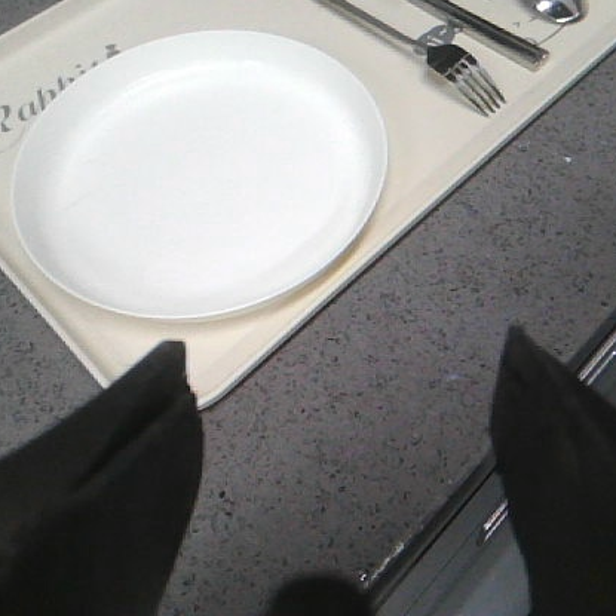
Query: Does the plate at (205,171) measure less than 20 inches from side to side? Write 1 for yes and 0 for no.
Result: 1
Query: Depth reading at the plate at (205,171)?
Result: 14.8 inches
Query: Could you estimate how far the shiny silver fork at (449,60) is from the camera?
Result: 15.6 inches
